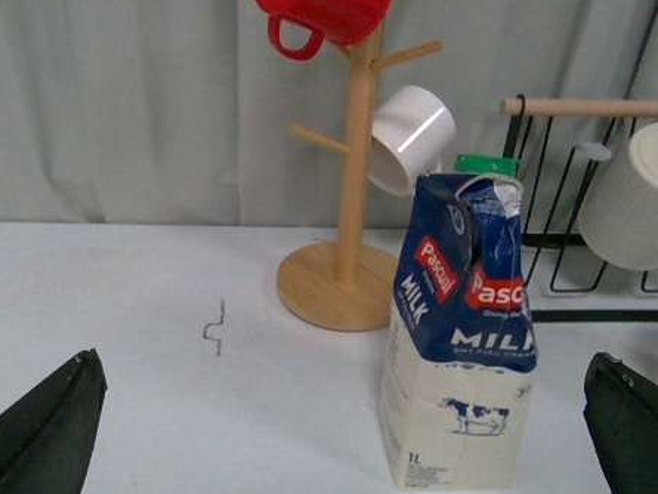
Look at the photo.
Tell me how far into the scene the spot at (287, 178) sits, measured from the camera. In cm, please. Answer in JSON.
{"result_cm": 57.9}
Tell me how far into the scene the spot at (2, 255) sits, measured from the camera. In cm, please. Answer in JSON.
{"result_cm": 55.1}
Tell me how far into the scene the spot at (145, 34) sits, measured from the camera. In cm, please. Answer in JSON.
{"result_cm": 47.9}
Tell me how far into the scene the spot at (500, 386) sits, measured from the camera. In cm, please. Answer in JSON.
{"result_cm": 32.1}
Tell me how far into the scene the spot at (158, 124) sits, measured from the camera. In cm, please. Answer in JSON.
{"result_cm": 53.2}
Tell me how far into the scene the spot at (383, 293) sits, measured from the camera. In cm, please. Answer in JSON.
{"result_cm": 52.2}
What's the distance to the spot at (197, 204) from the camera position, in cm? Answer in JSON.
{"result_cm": 59.7}
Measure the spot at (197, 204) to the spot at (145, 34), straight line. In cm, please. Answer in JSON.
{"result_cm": 18.0}
